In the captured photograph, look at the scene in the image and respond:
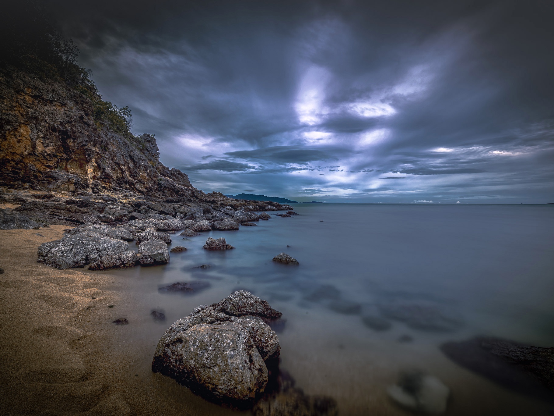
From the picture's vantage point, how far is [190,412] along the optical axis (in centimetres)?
243

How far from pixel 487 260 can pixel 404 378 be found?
32.9 feet

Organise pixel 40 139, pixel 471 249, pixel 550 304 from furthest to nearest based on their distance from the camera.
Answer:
pixel 40 139 > pixel 471 249 > pixel 550 304

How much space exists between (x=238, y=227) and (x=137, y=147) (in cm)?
2290

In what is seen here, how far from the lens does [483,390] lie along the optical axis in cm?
297

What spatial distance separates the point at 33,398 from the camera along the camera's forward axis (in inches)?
83.8

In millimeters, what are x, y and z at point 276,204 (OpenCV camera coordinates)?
(-11, -874, 50768)

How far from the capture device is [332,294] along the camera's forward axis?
5933 millimetres

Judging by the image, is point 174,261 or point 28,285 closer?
point 28,285

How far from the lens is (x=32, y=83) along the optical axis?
52.4 feet

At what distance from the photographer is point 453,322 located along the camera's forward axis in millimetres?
4677

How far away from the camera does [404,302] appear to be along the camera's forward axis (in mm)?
5625

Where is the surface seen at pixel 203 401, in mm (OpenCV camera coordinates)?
(-863, 2284, 2516)

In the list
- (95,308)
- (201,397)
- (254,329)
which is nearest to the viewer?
(201,397)

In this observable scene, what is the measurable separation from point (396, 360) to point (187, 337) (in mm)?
3370

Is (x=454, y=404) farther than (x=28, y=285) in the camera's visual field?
No

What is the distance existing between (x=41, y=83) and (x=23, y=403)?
24008 mm

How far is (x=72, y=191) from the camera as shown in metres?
16.5

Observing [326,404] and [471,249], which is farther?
[471,249]

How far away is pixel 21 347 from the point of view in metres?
2.79

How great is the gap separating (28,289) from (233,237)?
9.54m

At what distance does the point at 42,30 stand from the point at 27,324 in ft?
96.5

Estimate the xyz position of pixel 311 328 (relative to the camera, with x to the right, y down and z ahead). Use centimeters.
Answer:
(71, 244, 425)
